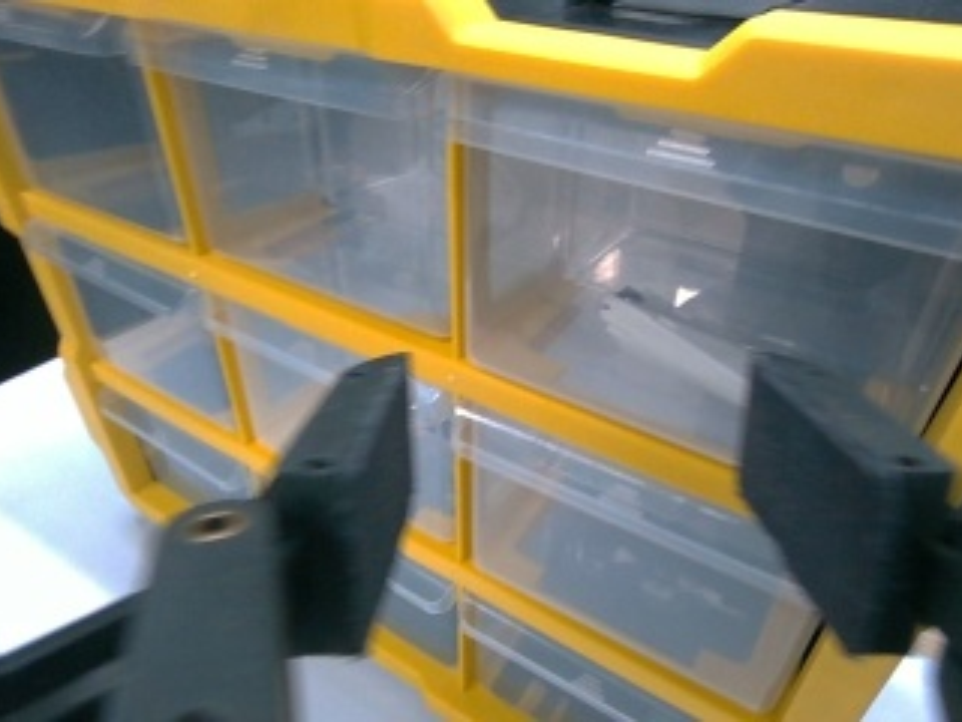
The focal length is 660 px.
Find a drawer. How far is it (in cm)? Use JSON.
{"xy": [656, 567], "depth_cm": 19.9}
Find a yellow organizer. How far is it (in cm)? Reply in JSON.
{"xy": [317, 185], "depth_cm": 19.7}
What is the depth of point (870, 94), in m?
0.10
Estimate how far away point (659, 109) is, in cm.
12.3
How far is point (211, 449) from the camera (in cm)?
31.5
